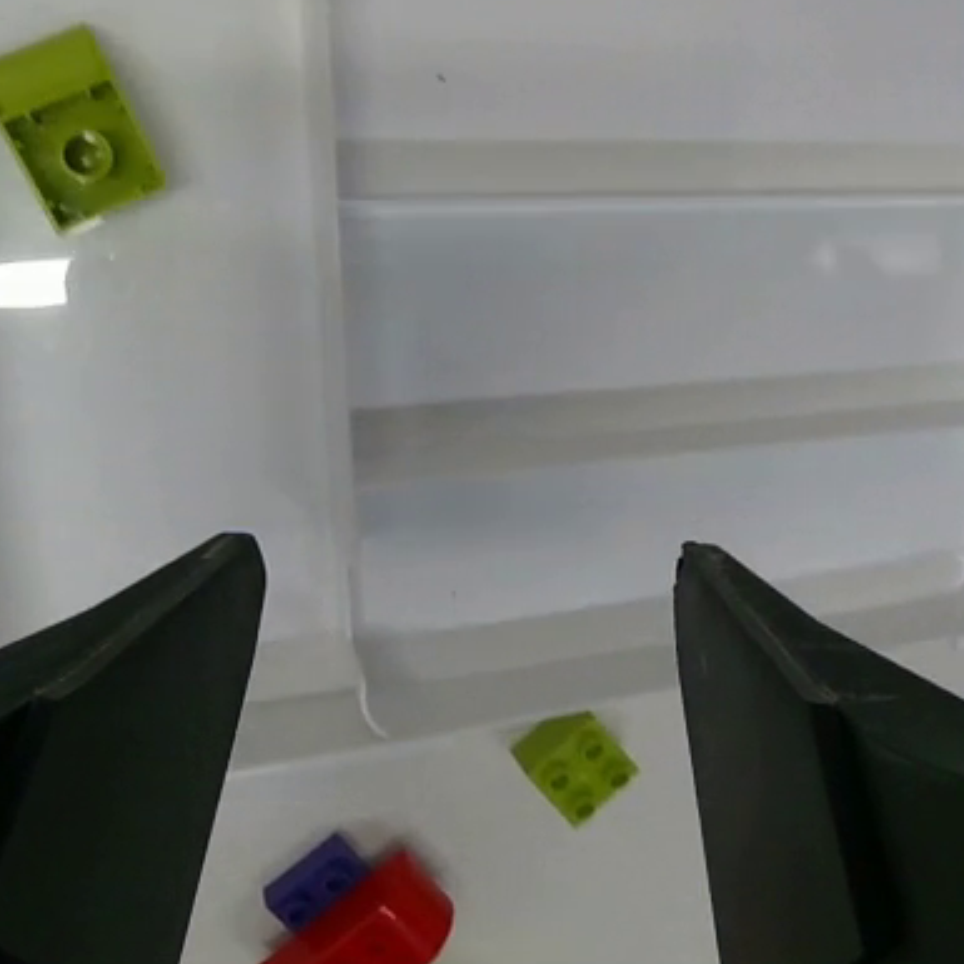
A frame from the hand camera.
Q1. Seen from the camera, does reaching the small green brick at (572,754) from its left put the hand between the yellow-green studded plastic brick at (53,96) and the small green brick at (572,754)?
A1. yes

Q2. Does a rightward nudge carry the yellow-green studded plastic brick at (53,96) away from the centre or toward the centre of the image?
A2. toward the centre

